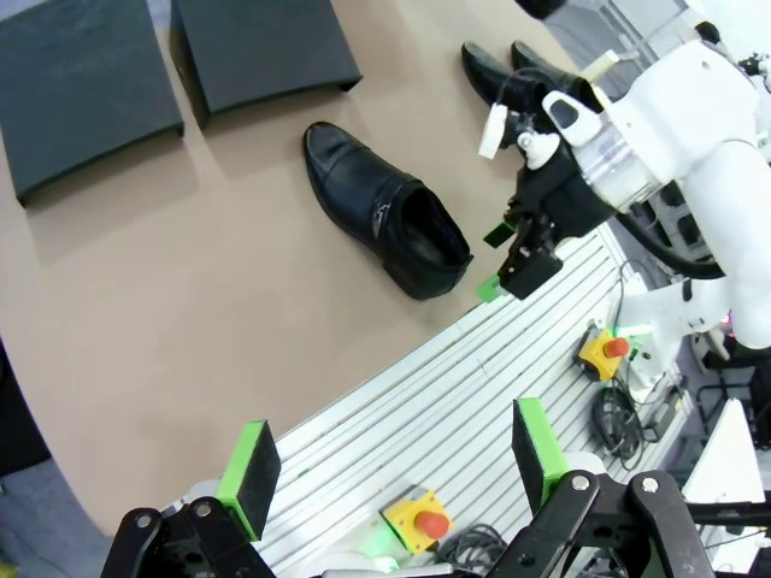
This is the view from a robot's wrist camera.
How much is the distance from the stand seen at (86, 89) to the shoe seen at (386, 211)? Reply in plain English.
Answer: The actual distance between the stand and the shoe is close to 377 millimeters.
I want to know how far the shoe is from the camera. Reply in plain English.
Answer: Measured from the camera, the shoe is 484 millimeters away.
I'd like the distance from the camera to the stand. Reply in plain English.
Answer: The estimated depth of the stand from the camera is 365 millimeters.
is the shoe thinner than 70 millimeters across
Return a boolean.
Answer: false
